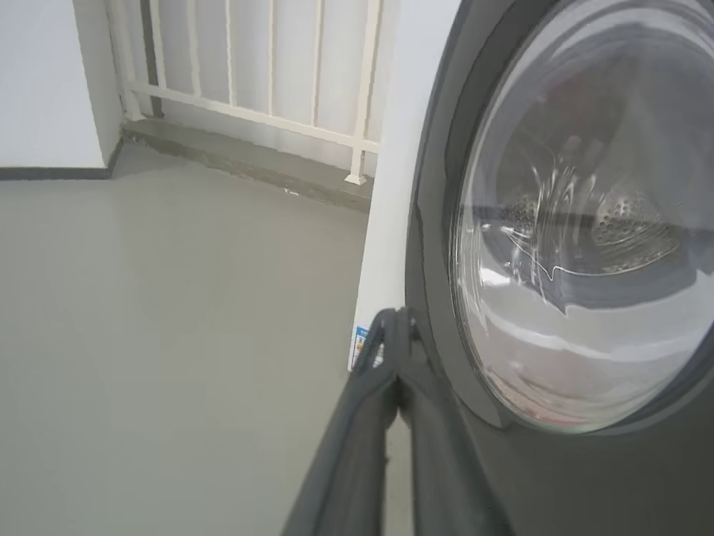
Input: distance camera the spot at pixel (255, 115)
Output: Approximately 152.1 cm.
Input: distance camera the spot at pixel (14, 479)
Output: Approximately 51.4 cm.
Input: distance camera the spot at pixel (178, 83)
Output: Approximately 165.6 cm.
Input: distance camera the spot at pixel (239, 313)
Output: Approximately 88.9 cm.
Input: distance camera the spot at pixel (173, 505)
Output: Approximately 50.6 cm.
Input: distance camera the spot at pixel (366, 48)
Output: Approximately 119.7 cm.
